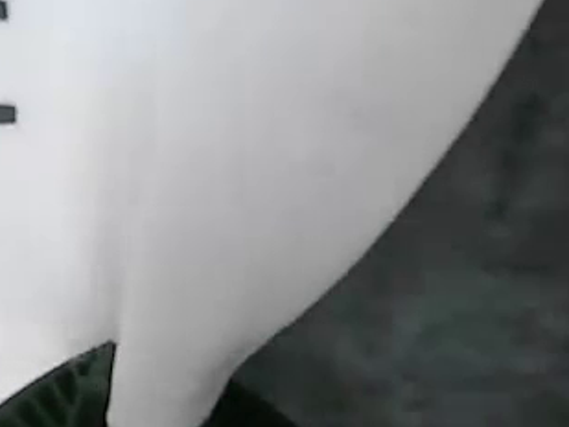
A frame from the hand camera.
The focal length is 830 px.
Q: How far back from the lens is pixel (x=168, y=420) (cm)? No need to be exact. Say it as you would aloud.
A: twelve centimetres
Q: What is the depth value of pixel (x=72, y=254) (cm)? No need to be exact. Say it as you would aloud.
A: twelve centimetres
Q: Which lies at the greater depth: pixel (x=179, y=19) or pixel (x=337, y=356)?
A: pixel (x=337, y=356)
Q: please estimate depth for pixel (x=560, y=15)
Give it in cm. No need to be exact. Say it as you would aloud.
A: twelve centimetres
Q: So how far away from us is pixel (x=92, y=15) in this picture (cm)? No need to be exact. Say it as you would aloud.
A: eleven centimetres
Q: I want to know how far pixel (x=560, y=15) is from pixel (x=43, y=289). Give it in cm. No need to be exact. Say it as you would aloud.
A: eight centimetres
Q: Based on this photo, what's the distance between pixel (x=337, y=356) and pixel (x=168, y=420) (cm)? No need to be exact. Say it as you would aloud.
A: three centimetres
